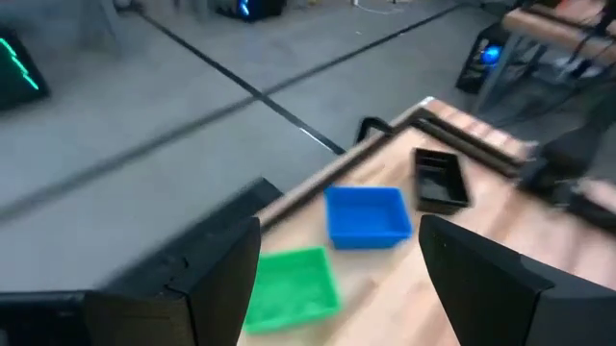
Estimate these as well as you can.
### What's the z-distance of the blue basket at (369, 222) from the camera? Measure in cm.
65.4 cm.

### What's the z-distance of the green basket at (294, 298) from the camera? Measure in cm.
54.4 cm.

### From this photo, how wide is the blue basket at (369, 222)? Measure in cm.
16.1 cm.

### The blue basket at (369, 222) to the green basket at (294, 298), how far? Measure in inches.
8.7 in.

